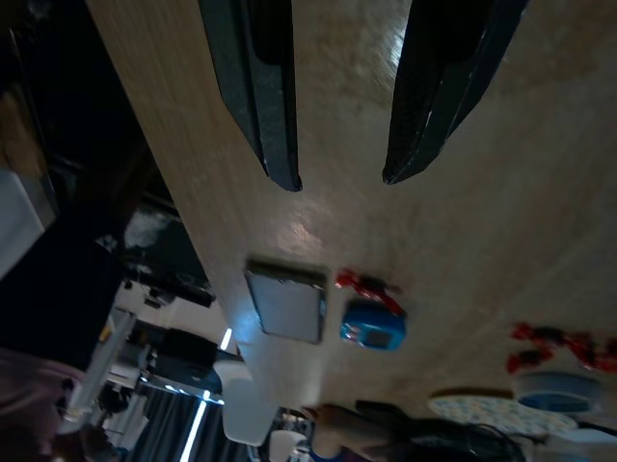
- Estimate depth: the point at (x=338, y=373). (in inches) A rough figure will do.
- approx. 23 inches
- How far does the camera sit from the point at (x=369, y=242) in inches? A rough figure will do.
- approx. 11 inches
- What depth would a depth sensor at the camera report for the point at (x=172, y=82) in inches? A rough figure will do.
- approx. 7 inches
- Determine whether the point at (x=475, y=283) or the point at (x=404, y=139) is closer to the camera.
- the point at (x=404, y=139)
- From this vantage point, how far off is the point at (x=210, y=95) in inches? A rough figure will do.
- approx. 7 inches
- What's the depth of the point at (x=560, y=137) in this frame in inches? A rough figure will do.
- approx. 7 inches
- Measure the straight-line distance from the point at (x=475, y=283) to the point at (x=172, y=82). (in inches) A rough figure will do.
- approx. 9 inches
